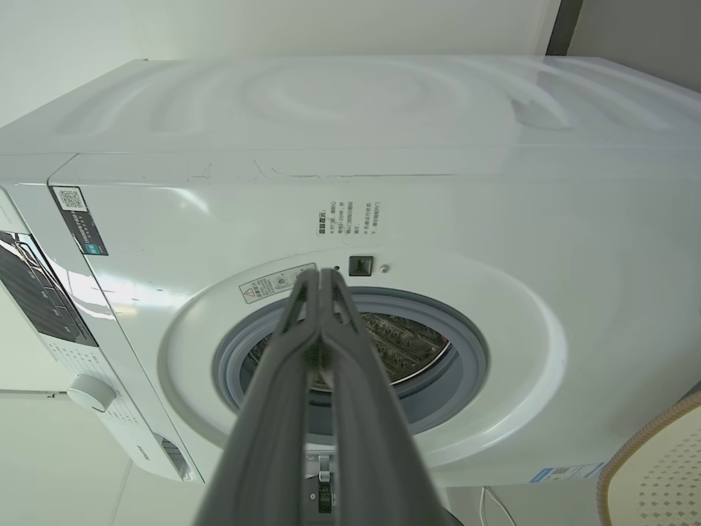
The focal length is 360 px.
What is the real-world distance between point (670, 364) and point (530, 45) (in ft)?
2.16

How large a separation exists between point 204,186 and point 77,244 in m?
0.13

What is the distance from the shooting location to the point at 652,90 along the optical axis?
528mm

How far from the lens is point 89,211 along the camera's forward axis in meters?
0.26

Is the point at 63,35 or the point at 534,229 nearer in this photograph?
the point at 534,229

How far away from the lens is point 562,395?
478mm

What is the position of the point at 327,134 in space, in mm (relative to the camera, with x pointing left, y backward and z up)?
(22, -329, 118)

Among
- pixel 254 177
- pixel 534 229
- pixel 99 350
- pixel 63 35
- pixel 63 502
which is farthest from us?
pixel 63 502

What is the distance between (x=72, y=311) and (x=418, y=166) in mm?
358

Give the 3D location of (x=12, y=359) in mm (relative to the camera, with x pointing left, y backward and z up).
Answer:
(1212, -1151, -347)

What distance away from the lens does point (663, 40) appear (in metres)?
0.56

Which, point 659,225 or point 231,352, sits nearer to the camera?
point 659,225

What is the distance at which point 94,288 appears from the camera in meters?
0.31

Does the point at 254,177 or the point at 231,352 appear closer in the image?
the point at 254,177

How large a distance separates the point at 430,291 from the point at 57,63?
2.859 feet

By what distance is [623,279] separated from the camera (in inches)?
13.91

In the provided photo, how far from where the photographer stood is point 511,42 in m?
0.77

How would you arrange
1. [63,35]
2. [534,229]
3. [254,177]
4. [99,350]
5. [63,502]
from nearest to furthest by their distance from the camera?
[254,177] → [534,229] → [99,350] → [63,35] → [63,502]

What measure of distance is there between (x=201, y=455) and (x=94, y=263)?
400mm

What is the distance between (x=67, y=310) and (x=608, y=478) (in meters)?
0.68

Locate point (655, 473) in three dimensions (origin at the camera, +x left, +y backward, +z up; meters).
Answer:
(-0.390, -0.478, -0.270)

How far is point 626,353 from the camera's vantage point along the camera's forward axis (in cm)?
43.2

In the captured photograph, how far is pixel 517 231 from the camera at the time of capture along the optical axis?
1.005 ft
